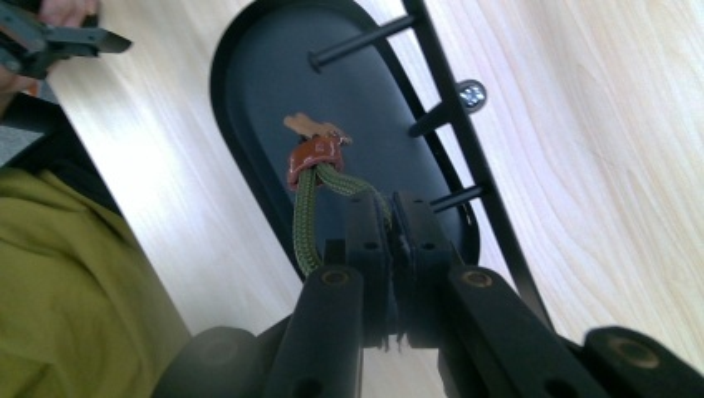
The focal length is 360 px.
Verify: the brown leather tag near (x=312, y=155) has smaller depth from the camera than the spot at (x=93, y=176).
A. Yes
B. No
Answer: A. Yes
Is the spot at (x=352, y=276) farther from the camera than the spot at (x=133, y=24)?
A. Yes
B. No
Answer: B. No
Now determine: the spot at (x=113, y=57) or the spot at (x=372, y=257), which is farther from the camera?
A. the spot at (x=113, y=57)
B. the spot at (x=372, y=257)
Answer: A. the spot at (x=113, y=57)
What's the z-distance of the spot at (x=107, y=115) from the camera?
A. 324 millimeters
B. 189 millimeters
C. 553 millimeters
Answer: A. 324 millimeters
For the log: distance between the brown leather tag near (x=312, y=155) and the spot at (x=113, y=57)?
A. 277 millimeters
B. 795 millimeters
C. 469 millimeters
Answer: A. 277 millimeters
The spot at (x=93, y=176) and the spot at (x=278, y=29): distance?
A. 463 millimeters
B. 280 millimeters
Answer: B. 280 millimeters
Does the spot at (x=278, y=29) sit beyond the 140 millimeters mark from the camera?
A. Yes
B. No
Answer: A. Yes
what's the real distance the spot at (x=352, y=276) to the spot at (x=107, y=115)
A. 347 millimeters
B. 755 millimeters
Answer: A. 347 millimeters
